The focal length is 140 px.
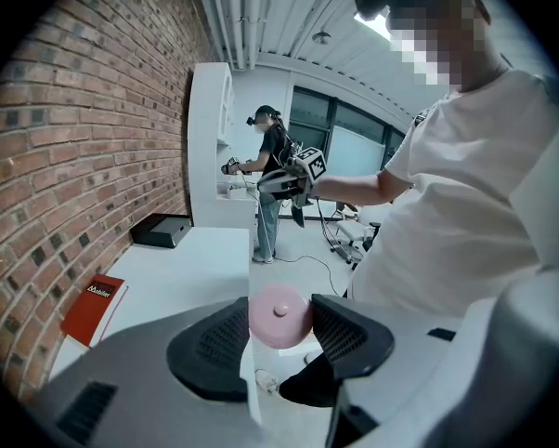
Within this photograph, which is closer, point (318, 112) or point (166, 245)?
point (166, 245)

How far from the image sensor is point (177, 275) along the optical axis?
429mm

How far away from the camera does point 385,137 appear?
2.71 metres

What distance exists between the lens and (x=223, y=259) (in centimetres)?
55.1

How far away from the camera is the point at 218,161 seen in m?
1.63

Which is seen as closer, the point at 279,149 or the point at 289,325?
the point at 289,325

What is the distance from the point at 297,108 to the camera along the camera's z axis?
7.186ft

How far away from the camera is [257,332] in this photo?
9.5 centimetres

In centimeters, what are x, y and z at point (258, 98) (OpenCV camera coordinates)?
(-32.4, -198.2, 178.6)

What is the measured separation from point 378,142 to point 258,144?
2.91 meters

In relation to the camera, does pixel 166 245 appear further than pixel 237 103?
No

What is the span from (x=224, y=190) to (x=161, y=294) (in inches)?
43.51

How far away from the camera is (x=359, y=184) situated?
377 millimetres

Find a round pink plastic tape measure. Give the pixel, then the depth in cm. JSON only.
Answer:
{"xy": [279, 317], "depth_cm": 9.9}

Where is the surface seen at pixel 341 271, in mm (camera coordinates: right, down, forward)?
(767, 592, 1611)

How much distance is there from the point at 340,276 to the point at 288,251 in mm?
735

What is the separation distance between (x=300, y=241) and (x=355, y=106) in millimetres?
3052

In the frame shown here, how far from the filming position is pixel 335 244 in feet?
6.69
